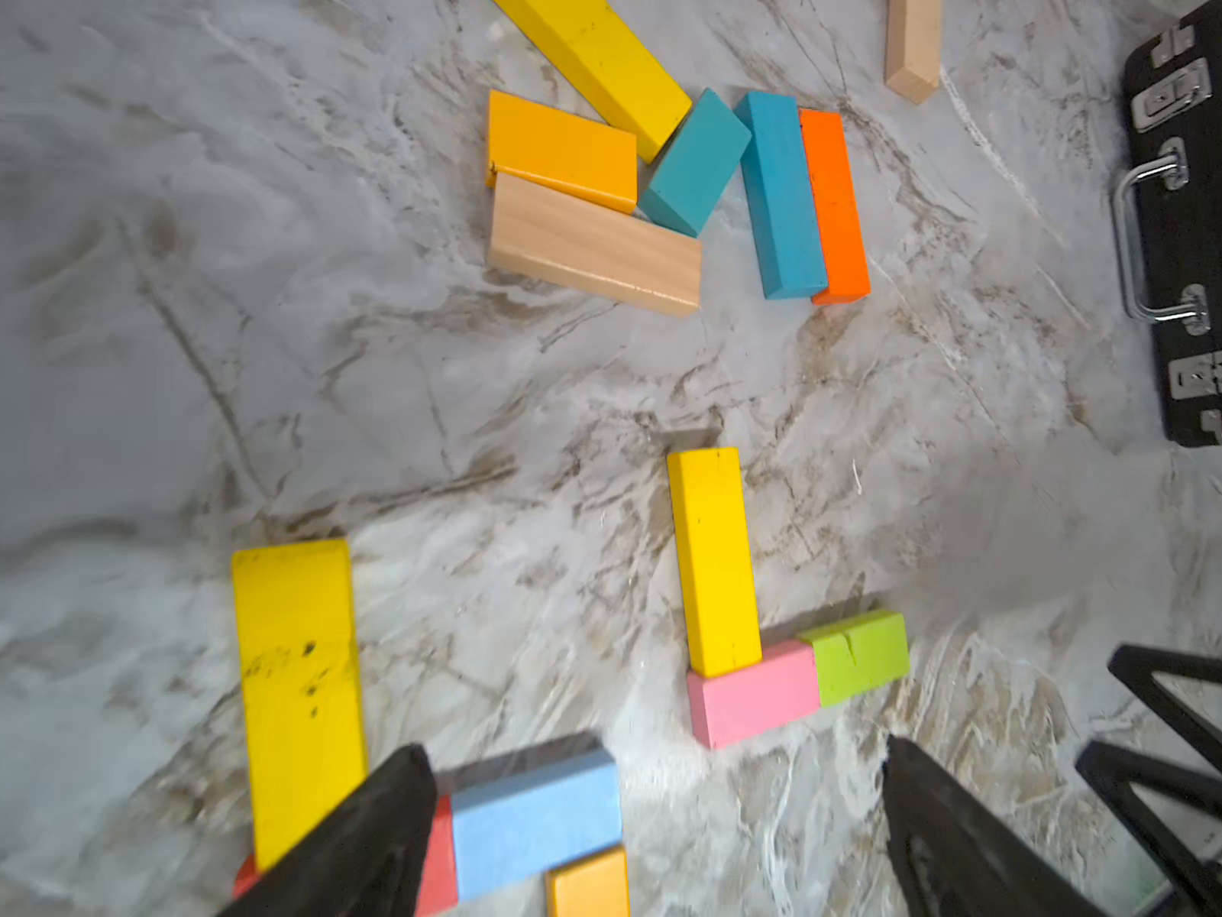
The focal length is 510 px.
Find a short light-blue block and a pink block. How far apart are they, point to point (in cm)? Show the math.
Short light-blue block: at (774, 163), depth ≈ 24.9 cm
Pink block: at (764, 695), depth ≈ 22.5 cm
Difference across the image ≈ 23.2 cm
Depth difference = 24.9 − 22.5 = 2.4 cm
Straight-line distance = √(difference across the image² + depth difference²) = √(23.2² + 2.4²) = 23.3 cm
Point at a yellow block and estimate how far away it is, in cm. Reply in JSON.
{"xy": [291, 584], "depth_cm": 15.9}
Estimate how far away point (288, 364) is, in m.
0.174
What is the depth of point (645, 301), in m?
0.223
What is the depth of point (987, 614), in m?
0.311
